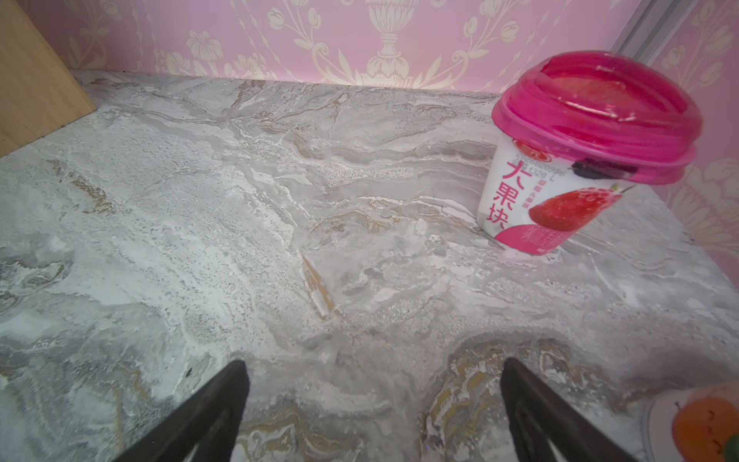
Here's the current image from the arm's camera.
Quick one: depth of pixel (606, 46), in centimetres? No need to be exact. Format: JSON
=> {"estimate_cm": 36}
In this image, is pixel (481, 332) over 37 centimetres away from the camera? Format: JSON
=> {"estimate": false}
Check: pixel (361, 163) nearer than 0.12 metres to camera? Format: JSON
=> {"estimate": false}
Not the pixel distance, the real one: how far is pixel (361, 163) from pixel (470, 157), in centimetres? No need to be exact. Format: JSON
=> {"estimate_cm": 12}
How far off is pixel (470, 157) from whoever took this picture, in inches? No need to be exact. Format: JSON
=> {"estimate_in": 11}
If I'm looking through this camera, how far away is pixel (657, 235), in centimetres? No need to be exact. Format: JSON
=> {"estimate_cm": 22}
